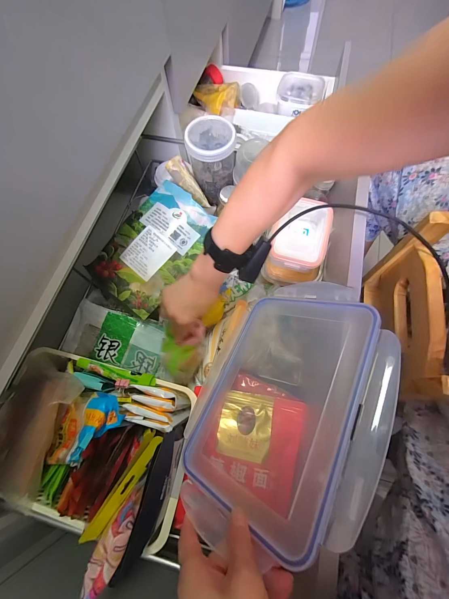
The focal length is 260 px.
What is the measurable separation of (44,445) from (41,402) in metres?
0.059

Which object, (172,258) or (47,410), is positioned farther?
(172,258)

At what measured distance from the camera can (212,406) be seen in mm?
350

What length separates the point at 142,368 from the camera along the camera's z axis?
510 mm

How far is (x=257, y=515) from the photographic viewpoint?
0.787ft

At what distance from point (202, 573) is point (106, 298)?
0.469 meters

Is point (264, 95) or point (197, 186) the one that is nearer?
point (197, 186)

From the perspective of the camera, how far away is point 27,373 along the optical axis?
1.362 ft

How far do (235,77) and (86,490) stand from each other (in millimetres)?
1041

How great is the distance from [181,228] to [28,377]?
366 mm

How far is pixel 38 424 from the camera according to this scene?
35.2 cm

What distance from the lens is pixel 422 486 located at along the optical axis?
294 mm

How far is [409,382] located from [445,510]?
0.129m

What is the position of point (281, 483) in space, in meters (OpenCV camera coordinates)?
(0.077, 0.250, 0.351)

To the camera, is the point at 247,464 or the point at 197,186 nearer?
the point at 247,464

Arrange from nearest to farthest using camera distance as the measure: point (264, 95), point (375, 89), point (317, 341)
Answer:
1. point (375, 89)
2. point (317, 341)
3. point (264, 95)

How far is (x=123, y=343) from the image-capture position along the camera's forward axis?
0.503 metres

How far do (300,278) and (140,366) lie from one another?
34.9 centimetres

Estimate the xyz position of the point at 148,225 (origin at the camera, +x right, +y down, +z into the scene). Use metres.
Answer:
(-0.153, -0.148, 0.520)

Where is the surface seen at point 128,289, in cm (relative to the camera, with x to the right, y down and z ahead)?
(-18.6, -1.9, 49.9)

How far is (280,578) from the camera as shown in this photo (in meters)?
0.210

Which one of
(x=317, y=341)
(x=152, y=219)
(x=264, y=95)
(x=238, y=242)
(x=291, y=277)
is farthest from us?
(x=264, y=95)

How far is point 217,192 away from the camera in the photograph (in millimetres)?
584
